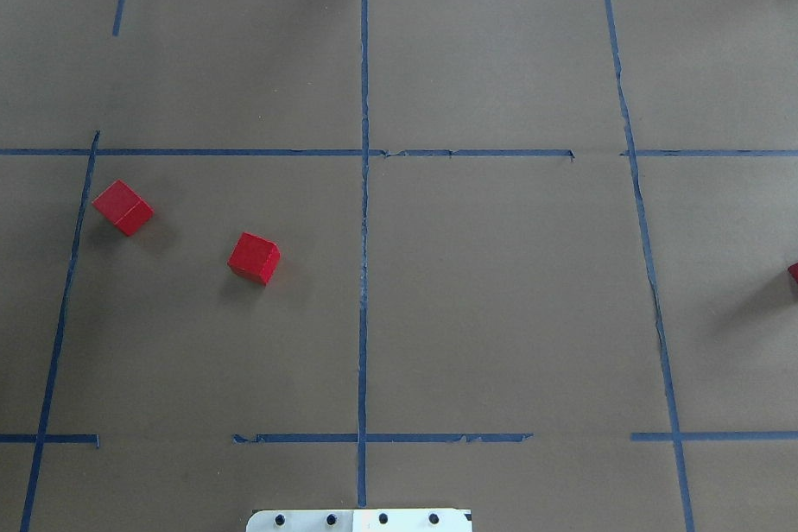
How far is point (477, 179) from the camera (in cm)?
88.7
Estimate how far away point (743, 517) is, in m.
0.732
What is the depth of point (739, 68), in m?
0.956
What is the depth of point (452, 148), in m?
0.904
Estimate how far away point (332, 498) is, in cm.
73.3
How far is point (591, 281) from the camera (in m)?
0.829
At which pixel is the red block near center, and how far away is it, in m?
(254, 257), 0.788 m
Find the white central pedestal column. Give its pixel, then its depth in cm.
(286, 522), 71.0 cm
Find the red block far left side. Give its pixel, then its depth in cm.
(129, 212), 80.7 cm
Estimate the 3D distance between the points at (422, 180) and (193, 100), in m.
0.374
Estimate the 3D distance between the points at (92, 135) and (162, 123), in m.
0.103
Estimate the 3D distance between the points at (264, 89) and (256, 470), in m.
0.548
